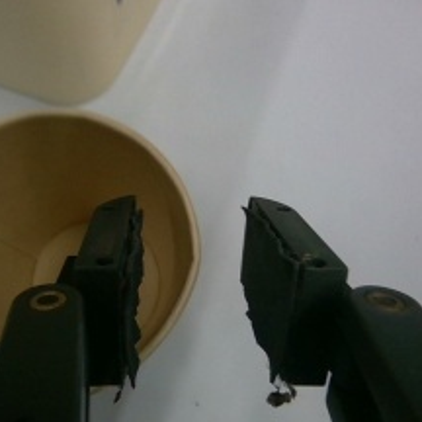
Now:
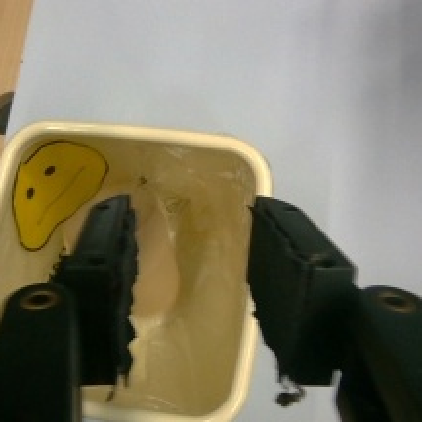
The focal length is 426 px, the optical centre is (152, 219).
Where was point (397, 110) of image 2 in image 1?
out of view
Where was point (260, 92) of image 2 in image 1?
out of view
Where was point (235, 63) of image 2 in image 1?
out of view
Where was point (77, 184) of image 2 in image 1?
out of view
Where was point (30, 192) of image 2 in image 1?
out of view
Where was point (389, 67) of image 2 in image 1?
out of view
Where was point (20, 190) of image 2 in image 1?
out of view
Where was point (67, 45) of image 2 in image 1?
out of view
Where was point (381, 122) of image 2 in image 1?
out of view
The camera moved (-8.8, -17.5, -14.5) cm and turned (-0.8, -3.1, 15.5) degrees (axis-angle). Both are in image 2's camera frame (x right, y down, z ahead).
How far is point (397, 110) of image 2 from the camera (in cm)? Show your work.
Same point in image 1: out of view, so can't triangulate
Depth by eye ≈ 37.3 cm
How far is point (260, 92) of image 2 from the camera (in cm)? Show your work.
Same point in image 1: out of view, so can't triangulate
Depth by eye ≈ 39.7 cm
